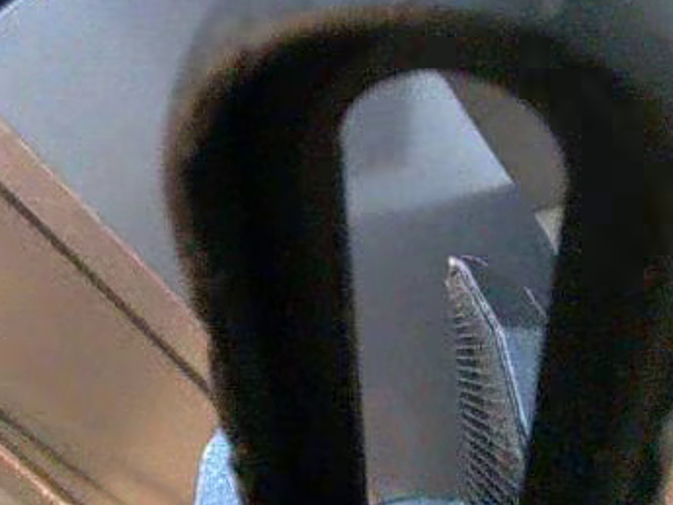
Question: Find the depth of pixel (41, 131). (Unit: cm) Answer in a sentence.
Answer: The distance between the lens and pixel (41, 131) is 53.2 cm.

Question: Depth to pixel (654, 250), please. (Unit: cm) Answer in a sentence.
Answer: From the lens, pixel (654, 250) is about 4.5 cm away.

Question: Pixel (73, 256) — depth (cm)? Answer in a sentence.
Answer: From the viewpoint of this photo, pixel (73, 256) is 53.4 cm away.

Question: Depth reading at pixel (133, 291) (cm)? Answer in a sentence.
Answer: The range from the camera to pixel (133, 291) is 56.4 cm.

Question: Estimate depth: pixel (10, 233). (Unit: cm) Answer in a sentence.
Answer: Pixel (10, 233) has a depth from the camera of 50.8 cm.

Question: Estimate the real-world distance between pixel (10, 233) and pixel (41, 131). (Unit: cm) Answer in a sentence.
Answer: Pixel (41, 131) lies at a distance from pixel (10, 233) of about 7.5 cm.

